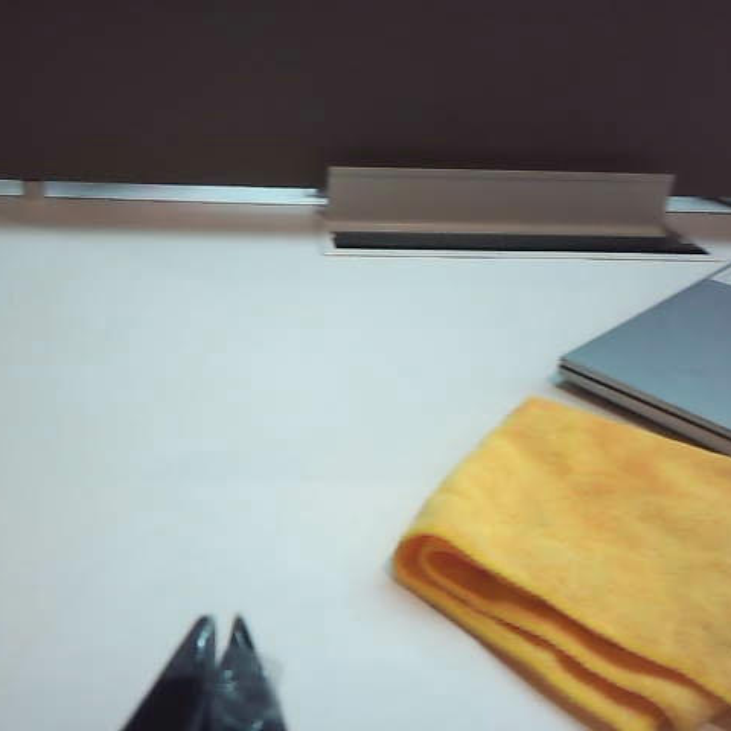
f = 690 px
If the rag and the laptop were slid sideways until both sat on one line of sight from the camera, which would be hidden behind the other, the laptop or the rag?
[a] the rag
[b] the laptop

b

In a left-right flipped copy of this image, is the laptop to the right or left of the gripper?
[a] left
[b] right

a

If the photo were rotated 90 degrees clockwise, which would be further right: the laptop or the rag?
[a] the rag
[b] the laptop

b

If a horizontal line sweeps up the photo from its bottom edge, which would it touch first, the rag or the laptop?
[a] the laptop
[b] the rag

b

